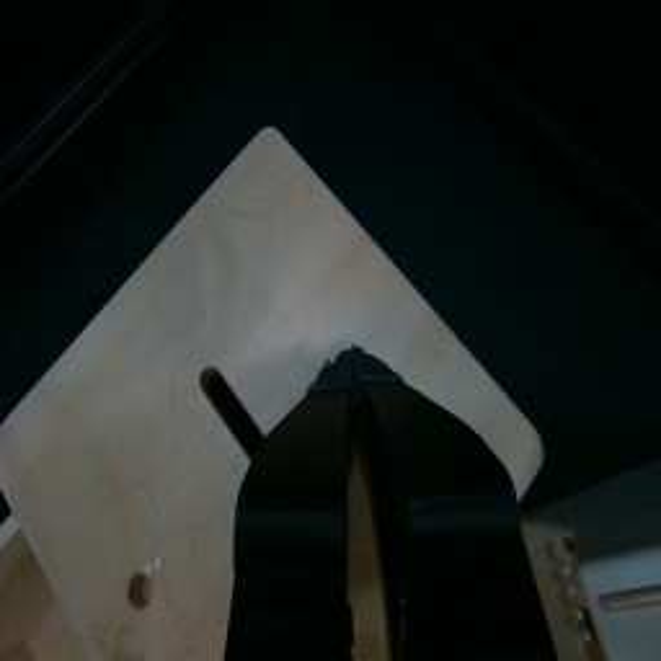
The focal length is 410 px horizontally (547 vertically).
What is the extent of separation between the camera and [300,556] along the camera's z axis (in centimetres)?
7.1

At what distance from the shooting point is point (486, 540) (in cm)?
7.3

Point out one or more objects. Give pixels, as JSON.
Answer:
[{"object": "pale slotted panel", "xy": [259, 285]}]
